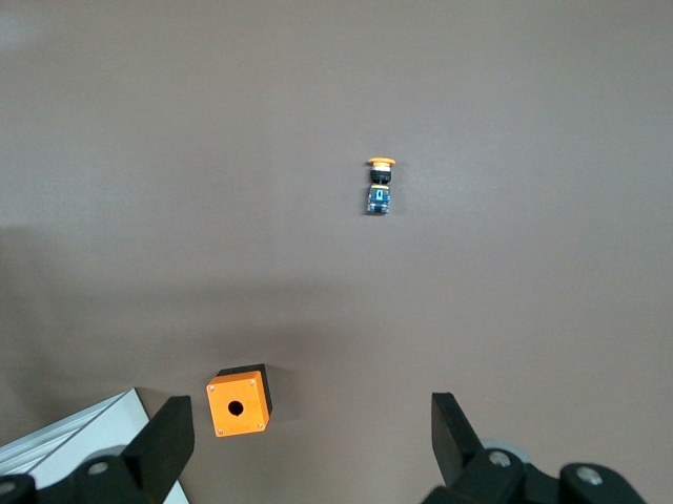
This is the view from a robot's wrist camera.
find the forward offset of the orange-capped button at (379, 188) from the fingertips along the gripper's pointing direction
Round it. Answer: Roughly 42 cm
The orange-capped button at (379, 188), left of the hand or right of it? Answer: Right
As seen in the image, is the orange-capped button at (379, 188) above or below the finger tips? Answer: Above
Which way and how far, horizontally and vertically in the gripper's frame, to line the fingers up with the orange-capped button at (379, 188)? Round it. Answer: Right: 7 cm / up: 10 cm
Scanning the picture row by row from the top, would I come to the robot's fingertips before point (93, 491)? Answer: Yes
